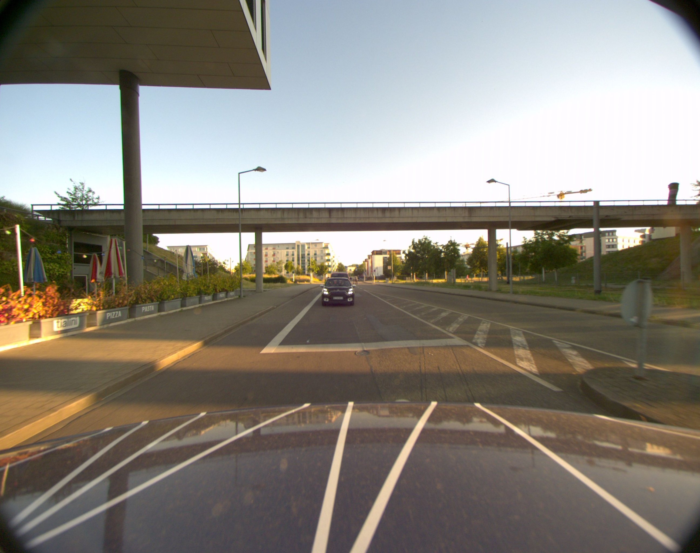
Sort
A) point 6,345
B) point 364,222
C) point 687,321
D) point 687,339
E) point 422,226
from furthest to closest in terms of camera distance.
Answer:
point 422,226 > point 364,222 > point 687,321 > point 687,339 > point 6,345

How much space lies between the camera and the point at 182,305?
35.1 feet

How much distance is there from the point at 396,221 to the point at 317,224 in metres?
6.42

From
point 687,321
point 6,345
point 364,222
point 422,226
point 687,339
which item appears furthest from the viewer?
point 422,226

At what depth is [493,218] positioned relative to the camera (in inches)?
801

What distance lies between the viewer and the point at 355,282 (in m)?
52.4

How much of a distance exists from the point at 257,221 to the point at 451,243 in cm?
2353

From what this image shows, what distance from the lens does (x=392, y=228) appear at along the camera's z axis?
21906 mm

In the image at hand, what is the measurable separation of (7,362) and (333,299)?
9168 millimetres

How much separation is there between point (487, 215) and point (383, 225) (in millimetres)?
8625

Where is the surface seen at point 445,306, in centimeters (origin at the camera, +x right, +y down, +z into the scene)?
(499, 146, 1304)

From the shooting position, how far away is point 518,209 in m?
20.5

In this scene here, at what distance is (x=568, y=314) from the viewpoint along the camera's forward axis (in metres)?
10.5

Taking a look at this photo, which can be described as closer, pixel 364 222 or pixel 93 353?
pixel 93 353

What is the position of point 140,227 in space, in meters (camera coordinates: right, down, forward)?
(-9.52, -2.34, 11.09)

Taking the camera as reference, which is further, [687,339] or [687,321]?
[687,321]

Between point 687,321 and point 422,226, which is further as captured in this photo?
point 422,226

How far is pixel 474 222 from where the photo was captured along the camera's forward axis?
20.5 metres

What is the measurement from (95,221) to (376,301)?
72.7ft

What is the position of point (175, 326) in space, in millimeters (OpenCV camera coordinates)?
(-5655, 1514, 7904)

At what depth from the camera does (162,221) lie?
19.1 meters

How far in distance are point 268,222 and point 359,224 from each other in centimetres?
722

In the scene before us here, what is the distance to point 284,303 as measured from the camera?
14.8 meters
